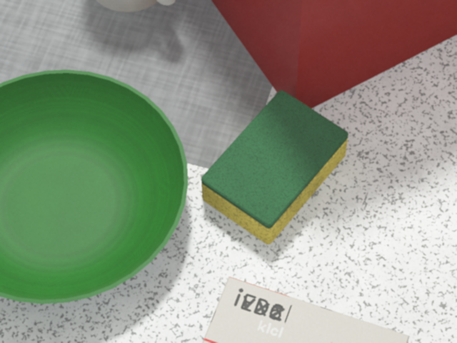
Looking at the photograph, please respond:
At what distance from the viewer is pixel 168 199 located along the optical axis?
0.962 m

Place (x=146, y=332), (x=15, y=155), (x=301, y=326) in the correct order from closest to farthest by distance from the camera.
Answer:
(x=301, y=326), (x=146, y=332), (x=15, y=155)

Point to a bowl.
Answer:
(83, 184)

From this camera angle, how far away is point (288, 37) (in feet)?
3.114

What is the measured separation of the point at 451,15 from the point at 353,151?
133 millimetres

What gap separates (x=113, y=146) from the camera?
39.43 inches

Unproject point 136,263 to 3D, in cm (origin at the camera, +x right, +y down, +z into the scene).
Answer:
(-6.5, 6.5, 93.4)

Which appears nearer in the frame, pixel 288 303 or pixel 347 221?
pixel 288 303

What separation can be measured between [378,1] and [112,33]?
23.1 cm

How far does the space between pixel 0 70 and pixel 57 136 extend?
3.25 inches

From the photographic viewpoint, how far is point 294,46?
947mm

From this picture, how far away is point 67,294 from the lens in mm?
924

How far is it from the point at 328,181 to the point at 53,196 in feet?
0.678

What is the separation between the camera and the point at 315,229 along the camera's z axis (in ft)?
3.199

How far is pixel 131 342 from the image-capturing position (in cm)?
93.3

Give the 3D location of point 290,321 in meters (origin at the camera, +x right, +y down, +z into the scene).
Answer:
(0.041, 0.099, 0.871)

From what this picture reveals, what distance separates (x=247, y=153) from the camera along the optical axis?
3.179 ft

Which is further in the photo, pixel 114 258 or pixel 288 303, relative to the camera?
pixel 114 258
